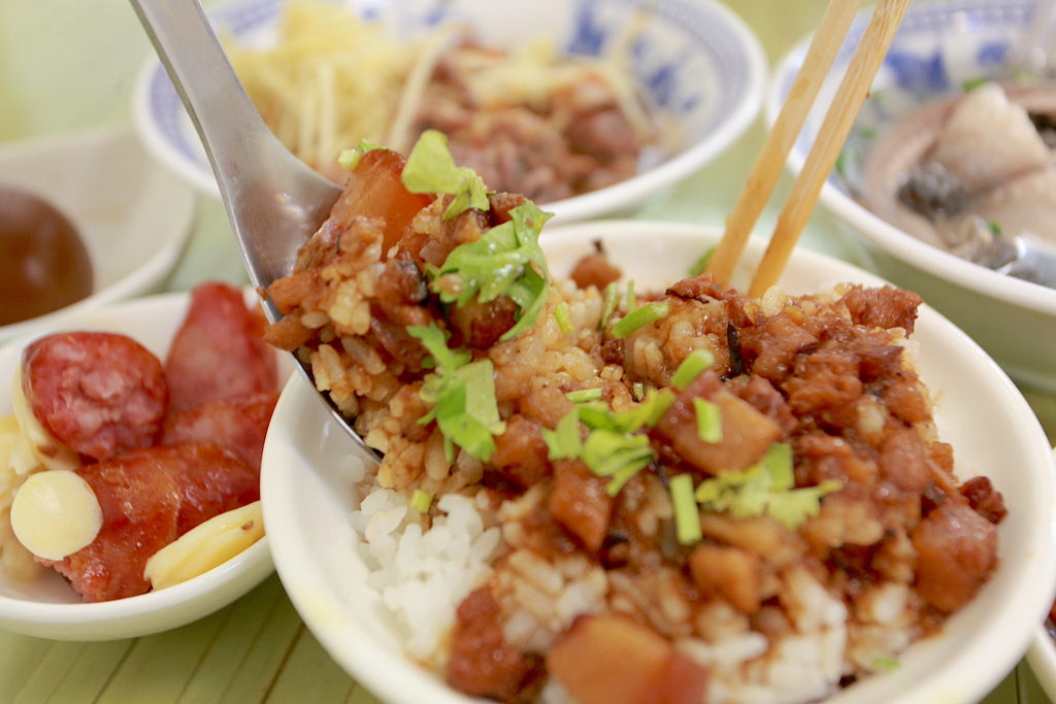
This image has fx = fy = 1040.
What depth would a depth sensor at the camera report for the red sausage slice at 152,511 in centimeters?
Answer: around 20.8 cm
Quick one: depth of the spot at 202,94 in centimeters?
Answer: around 21.2 cm
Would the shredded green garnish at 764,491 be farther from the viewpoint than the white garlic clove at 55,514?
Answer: nope
